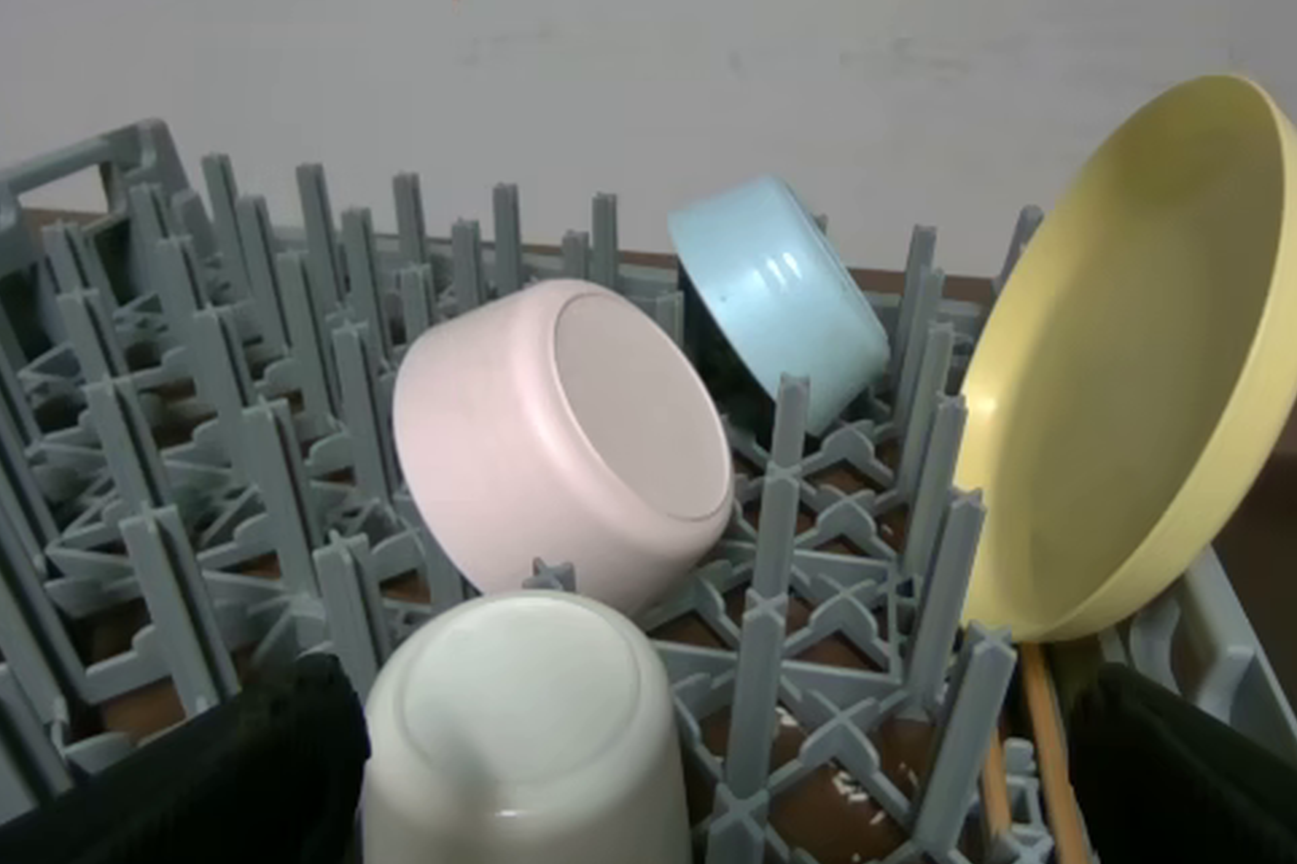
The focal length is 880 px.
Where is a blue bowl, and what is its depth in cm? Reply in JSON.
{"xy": [784, 302], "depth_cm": 34.1}
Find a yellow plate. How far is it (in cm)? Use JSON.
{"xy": [1144, 351], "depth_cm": 28.1}
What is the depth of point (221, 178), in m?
0.468
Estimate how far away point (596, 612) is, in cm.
18.2
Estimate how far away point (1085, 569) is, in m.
0.253
